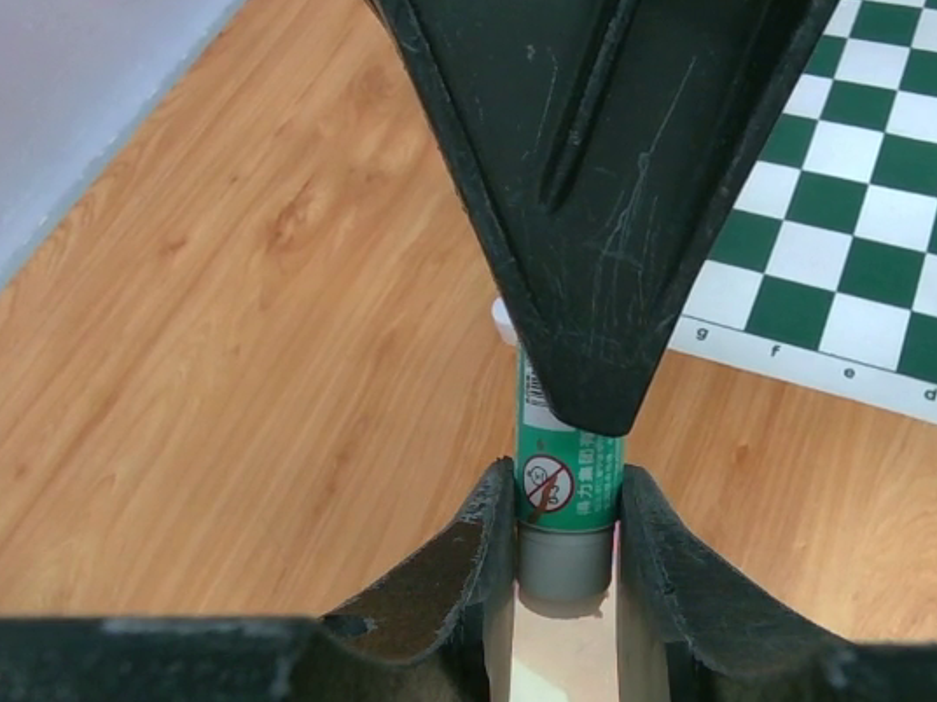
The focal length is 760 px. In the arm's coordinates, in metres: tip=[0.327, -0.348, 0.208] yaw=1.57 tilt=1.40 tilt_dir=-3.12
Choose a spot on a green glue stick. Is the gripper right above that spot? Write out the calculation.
Green glue stick: at (572, 463)
Where the gripper would land: (571, 481)
Offset right in the picture ~ 0.004 m
Offset up in the picture ~ -0.007 m (measured in the arm's xy plane; from this camera angle, the point appears above the landing spot)
Picture right, in the arm's axes = (cos(yaw), sin(yaw)) = (cos(1.57), sin(1.57)) = (0.001, 1.000)
Picture up, in the arm's axes = (-sin(yaw), cos(yaw)) = (-1.000, 0.001)
Move = offset right * picture right + offset up * picture up = 0.004 * (0.001, 1.000) + (-0.007) * (-1.000, 0.001) = (0.007, 0.004) m
Target = tip + move = (0.327, -0.348) + (0.007, 0.004) = (0.334, -0.344) m
Length of the move = sqrt(0.007**2 + 0.004**2) = 0.008 m
Lined up (within 0.02 m)? 0.008 < 0.02, so yes
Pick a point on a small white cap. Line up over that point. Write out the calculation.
Small white cap: at (567, 559)
Where the gripper would land: (571, 481)
Offset right in the picture ~ 0.001 m
Offset up in the picture ~ -0.019 m
Picture right, in the arm's axes = (cos(yaw), sin(yaw)) = (cos(1.57), sin(1.57)) = (0.001, 1.000)
Picture up, in the arm's axes = (-sin(yaw), cos(yaw)) = (-1.000, 0.001)
Move = offset right * picture right + offset up * picture up = 0.001 * (0.001, 1.000) + (-0.019) * (-1.000, 0.001) = (0.019, 0.001) m
Target = tip + move = (0.327, -0.348) + (0.019, 0.001) = (0.346, -0.347) m
Length of the move = sqrt(0.019**2 + 0.001**2) = 0.019 m
Lined up to begin with (within 0.02 m)? 0.019 < 0.02, so yes
